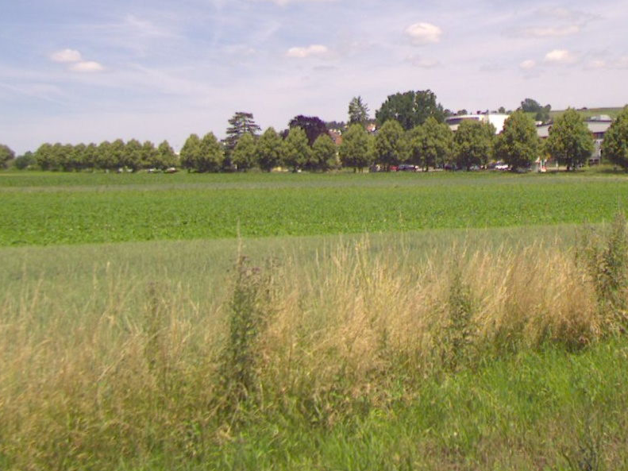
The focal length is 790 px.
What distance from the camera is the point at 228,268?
1416 cm

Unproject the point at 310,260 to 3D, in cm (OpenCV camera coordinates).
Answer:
(-3, 43, 1482)

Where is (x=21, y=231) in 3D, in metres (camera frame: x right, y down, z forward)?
(-8.39, -0.16, 23.61)

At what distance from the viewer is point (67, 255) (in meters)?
16.7

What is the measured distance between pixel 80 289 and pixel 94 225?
16.1 m

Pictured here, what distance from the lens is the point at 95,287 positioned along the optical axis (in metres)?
11.0

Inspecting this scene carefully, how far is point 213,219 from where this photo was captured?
30.8 meters

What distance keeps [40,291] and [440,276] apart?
5.45 m

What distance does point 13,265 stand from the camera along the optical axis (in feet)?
44.7

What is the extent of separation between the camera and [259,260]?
14710mm

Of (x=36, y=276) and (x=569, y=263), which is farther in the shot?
(x=36, y=276)

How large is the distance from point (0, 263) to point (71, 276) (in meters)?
3.23

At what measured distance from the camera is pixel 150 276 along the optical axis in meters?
12.0

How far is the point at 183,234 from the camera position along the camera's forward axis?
23761 millimetres

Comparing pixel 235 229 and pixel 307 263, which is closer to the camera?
pixel 307 263

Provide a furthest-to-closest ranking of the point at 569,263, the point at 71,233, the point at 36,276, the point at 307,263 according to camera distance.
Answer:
1. the point at 71,233
2. the point at 307,263
3. the point at 36,276
4. the point at 569,263

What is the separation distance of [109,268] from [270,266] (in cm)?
265

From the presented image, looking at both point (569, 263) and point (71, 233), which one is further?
point (71, 233)

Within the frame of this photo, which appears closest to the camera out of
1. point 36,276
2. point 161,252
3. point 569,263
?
point 569,263

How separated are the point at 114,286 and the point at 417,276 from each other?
4.24m

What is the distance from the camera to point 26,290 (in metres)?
11.1

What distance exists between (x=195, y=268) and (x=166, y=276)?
69.7 inches

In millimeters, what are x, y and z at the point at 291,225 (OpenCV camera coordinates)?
(-695, -369, 26505)
